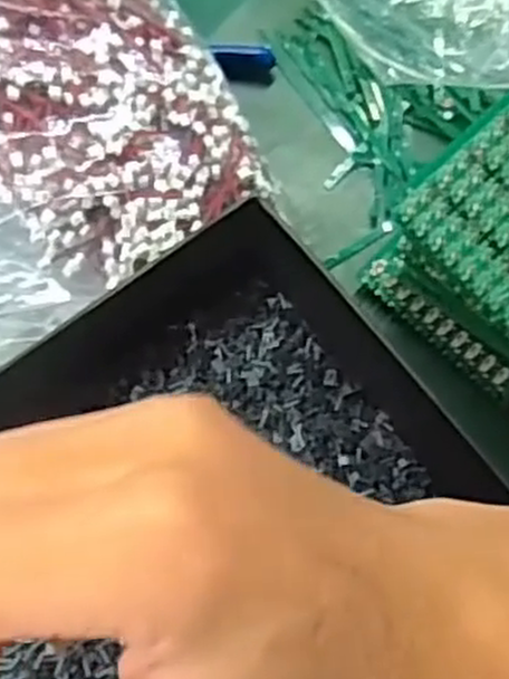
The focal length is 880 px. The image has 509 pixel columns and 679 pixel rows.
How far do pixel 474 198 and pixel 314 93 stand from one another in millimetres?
125

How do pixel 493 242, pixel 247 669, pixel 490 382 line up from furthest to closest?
pixel 490 382, pixel 493 242, pixel 247 669

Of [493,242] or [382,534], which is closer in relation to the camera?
[382,534]

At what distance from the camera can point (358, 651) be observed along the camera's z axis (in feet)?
0.50

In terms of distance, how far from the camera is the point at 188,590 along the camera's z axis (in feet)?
0.44

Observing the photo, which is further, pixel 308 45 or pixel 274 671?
pixel 308 45

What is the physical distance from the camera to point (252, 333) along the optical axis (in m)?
0.34

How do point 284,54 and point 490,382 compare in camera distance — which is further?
point 284,54

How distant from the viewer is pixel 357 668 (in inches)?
5.99

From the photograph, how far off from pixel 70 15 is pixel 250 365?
5.72 inches

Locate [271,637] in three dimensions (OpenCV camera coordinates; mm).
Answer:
(3, 49, 141)

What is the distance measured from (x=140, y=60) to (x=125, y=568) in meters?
0.26

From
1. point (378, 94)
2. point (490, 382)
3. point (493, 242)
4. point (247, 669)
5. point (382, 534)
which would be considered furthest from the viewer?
point (378, 94)

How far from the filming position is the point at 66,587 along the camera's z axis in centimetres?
13.4

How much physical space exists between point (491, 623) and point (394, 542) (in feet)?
0.08

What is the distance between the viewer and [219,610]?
13.6 cm

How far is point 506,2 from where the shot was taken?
1.321ft

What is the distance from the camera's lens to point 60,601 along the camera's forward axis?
5.26 inches

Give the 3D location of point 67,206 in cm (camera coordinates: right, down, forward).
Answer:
(-6.5, -4.6, 31.6)

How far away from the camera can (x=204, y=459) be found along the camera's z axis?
147mm

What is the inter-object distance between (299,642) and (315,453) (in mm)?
181

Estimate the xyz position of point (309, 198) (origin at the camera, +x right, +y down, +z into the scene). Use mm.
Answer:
(25, -62, 397)

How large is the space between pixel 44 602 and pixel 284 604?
3.8 centimetres
